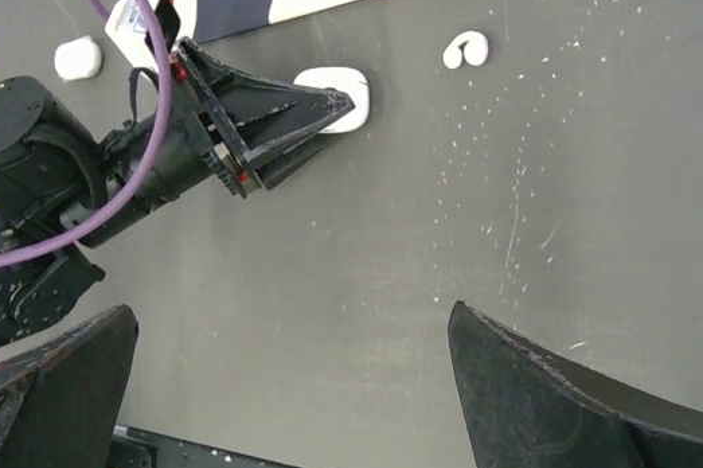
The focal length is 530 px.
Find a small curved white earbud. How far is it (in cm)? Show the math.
Position in the image: (471, 46)
Endpoints: (444, 53), (489, 45)
Apparent size = sqrt((489 - 444)^2 + (53 - 45)^2) = 46 px
Real size ≈ 2.8 cm
Depth = focal length * real size / apparent size = 530 * 2.8 / 46 = 32.3 cm
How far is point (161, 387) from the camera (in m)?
0.51
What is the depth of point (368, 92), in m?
0.38
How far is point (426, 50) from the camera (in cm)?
35.3
